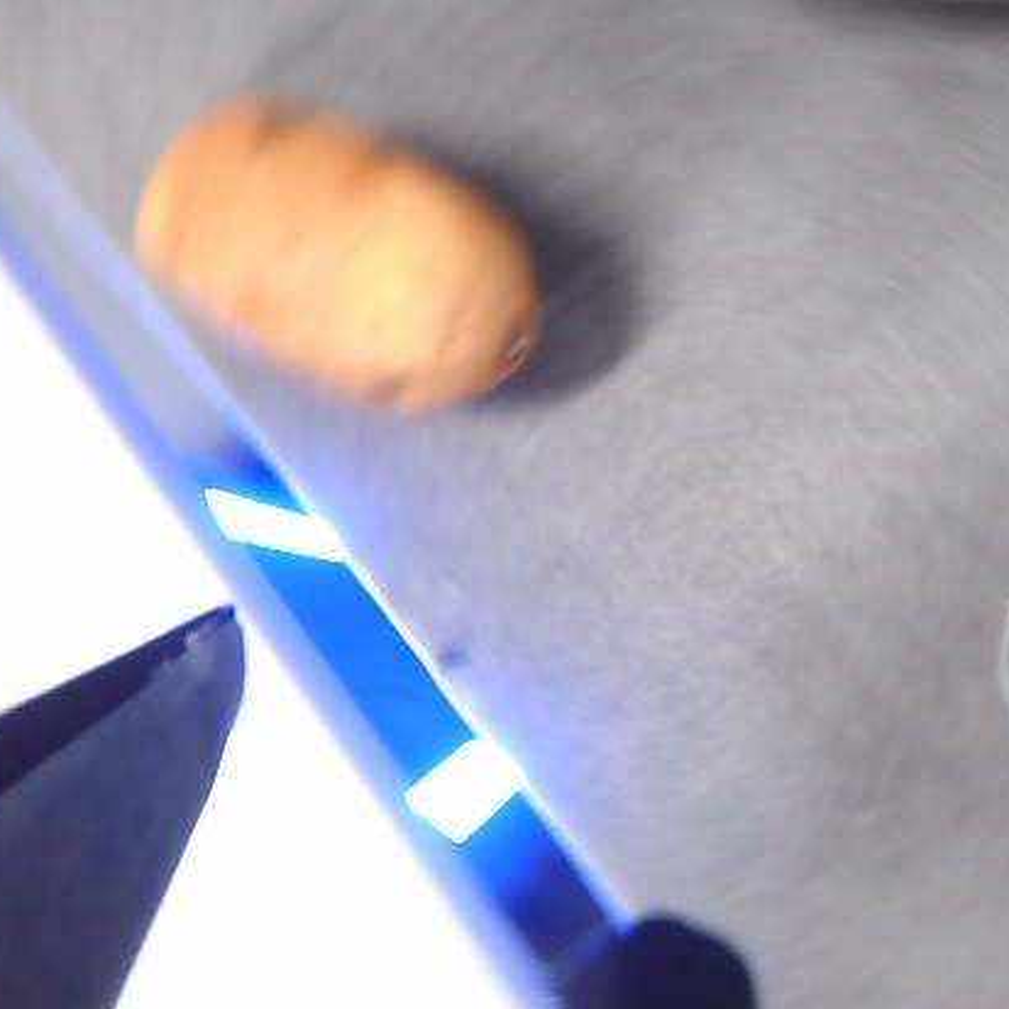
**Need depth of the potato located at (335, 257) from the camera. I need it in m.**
roughly 0.23m

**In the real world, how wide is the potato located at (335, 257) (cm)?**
roughly 5cm

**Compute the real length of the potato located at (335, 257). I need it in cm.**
roughly 9cm

